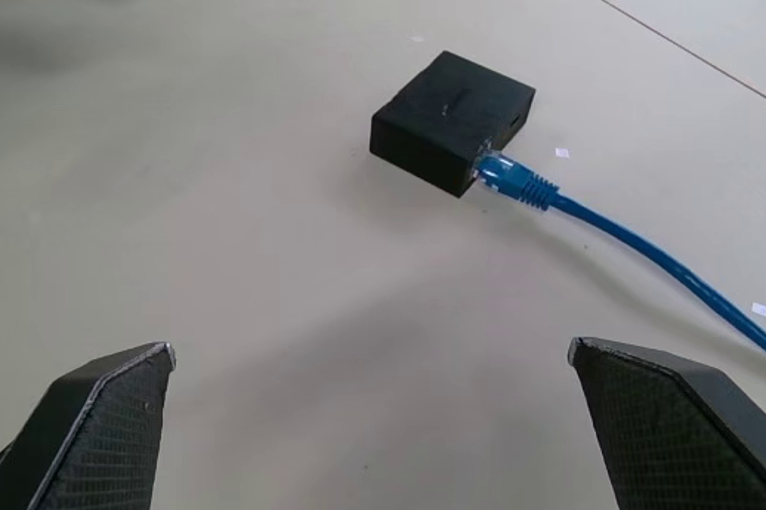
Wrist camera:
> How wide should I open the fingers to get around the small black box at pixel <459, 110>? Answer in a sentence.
The small black box at pixel <459, 110> measures 4.3 centimetres across.
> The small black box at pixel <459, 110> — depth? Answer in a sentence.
From the lens, the small black box at pixel <459, 110> is about 21.1 centimetres away.
